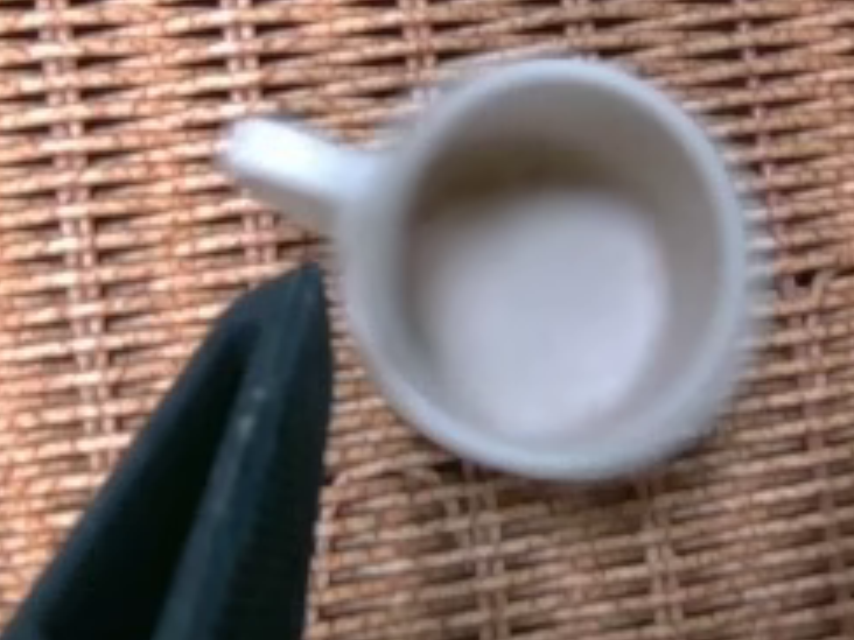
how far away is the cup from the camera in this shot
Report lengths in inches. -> 7 in
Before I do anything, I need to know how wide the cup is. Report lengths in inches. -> 2 in
